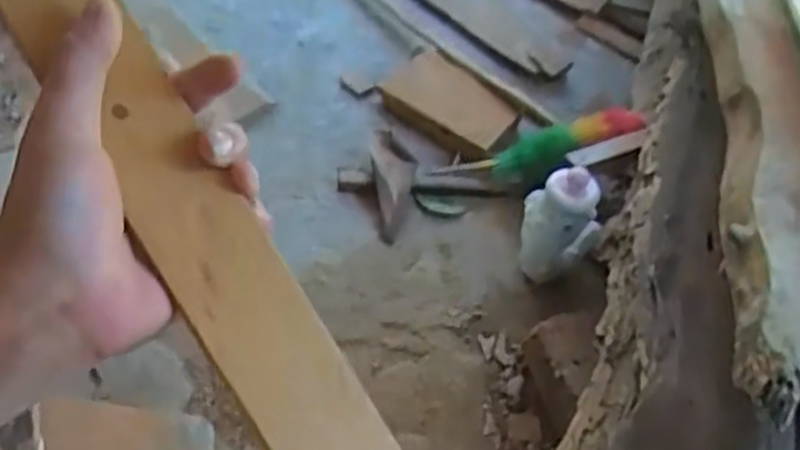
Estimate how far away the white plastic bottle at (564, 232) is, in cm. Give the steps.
Edges: (563, 168), (552, 279)
True span ≈ 17.9 cm
Span in the image = √((563 − 552)² + (279 − 168)²) = 112 px
Focal length ≈ 790 px
Distance from the camera = focal length × true span / span in the image = 790 × 17.9 / 112 = 126.3 cm
